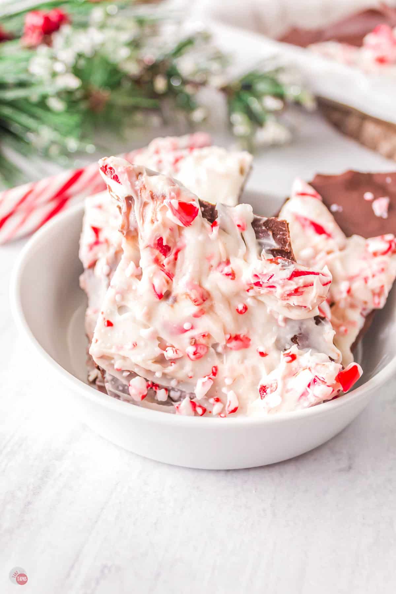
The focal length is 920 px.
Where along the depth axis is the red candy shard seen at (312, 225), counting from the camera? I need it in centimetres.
31.4 centimetres

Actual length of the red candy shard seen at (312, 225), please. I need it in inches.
0.6 inches

